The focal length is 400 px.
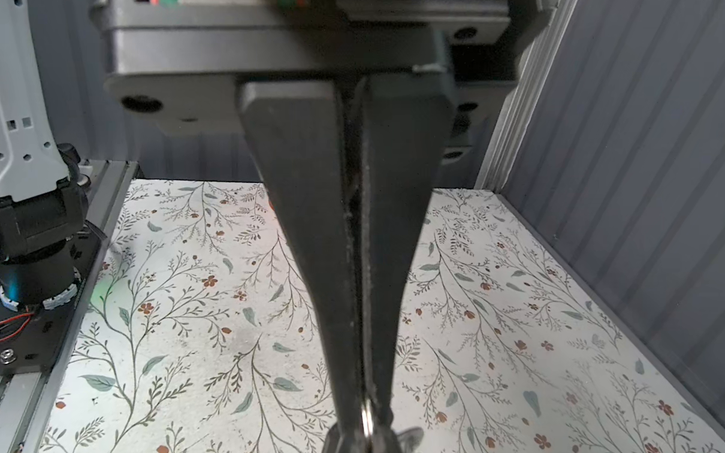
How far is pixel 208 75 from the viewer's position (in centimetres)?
7.9

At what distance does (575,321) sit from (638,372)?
0.094 m

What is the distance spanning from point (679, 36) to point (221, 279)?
27.82 inches

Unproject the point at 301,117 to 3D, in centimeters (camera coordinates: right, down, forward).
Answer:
(-1.2, -2.1, 8.1)

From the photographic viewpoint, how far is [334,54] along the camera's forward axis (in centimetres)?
8.2

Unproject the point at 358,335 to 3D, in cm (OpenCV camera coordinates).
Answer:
(-0.1, 2.4, 9.5)

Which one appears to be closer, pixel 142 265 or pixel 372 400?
pixel 372 400

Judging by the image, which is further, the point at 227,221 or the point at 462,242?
the point at 462,242

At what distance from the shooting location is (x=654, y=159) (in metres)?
0.591

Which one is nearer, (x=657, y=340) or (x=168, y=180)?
(x=657, y=340)

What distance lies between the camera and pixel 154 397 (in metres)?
0.393

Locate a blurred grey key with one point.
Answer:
(409, 440)

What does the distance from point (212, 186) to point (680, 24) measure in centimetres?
74.9

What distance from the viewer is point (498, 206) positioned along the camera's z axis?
0.835 metres

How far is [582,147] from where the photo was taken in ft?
2.341

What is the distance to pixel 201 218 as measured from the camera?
62.5 cm

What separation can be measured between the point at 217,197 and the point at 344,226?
0.636m

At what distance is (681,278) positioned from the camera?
55.7 centimetres
